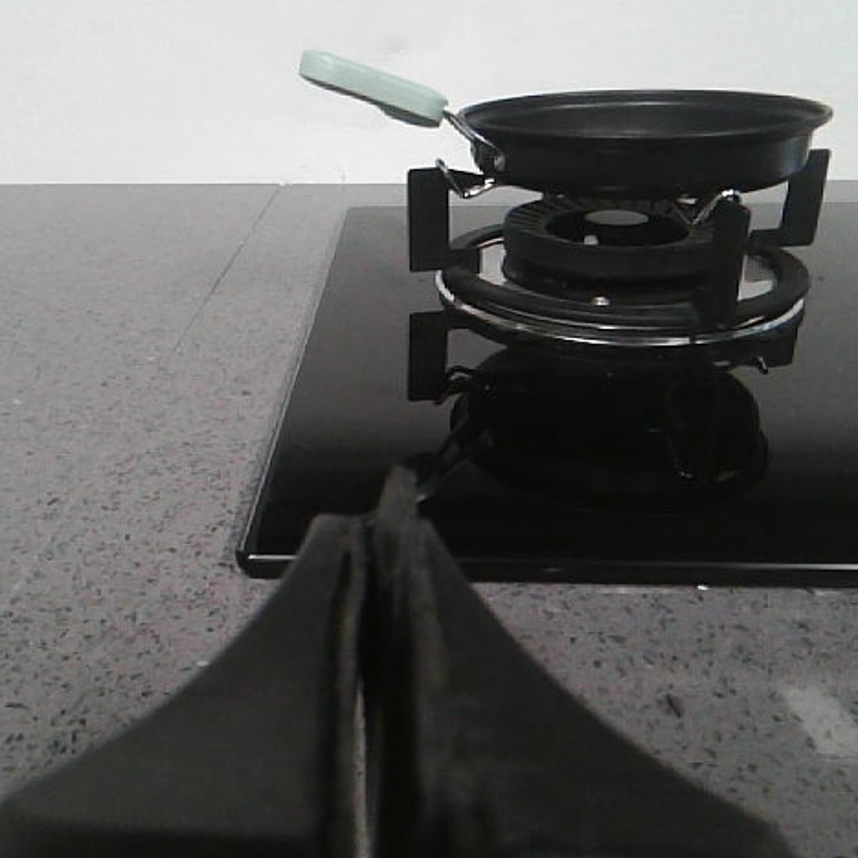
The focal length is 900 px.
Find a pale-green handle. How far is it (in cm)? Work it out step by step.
Position in the image: (372, 85)
Endpoints: (300, 63), (449, 117)
Size in pixels = √((449 − 300)² + (117 − 63)²) = 158 px
Physical size ≈ 6.6 cm
Depth = focal length × physical size ÷ size in pixels = 900 × 6.6 ÷ 158 = 37.6 cm
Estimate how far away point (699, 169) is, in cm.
35.4
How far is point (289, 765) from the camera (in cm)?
6.2
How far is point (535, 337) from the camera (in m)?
0.39
